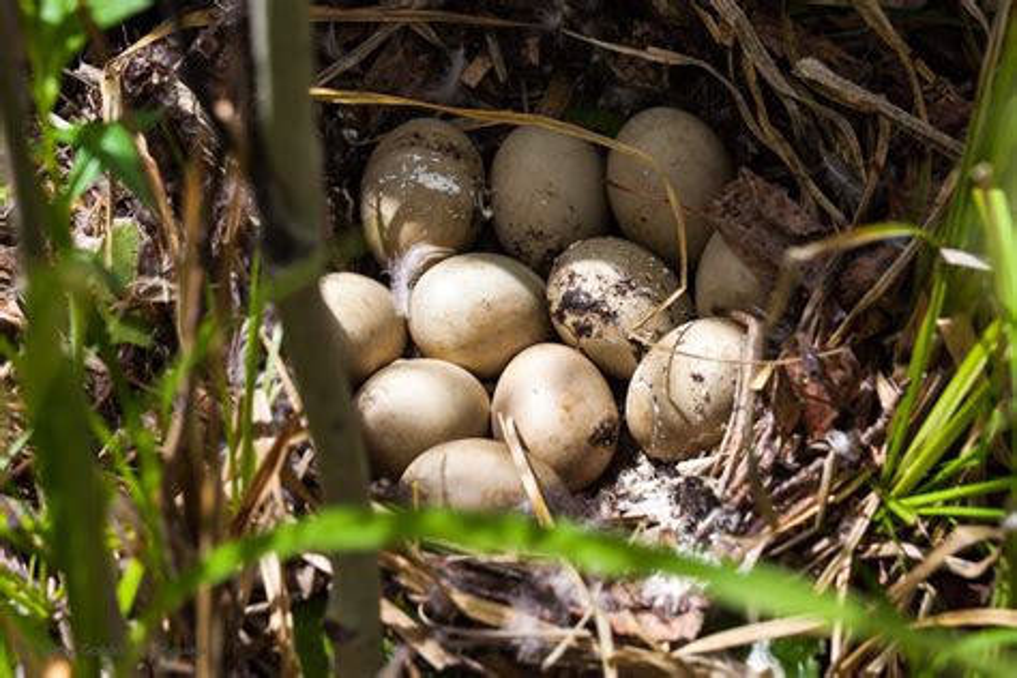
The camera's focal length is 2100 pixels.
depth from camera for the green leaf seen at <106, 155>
about 75.2 cm
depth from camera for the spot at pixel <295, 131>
about 60.1 cm
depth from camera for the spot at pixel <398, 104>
about 99.1 cm
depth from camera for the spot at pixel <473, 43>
about 102.5 cm
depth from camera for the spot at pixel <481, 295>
about 94.0 cm
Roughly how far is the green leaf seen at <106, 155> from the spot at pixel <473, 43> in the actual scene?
about 31.1 cm
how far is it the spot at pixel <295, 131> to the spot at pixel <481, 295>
about 34.4 cm
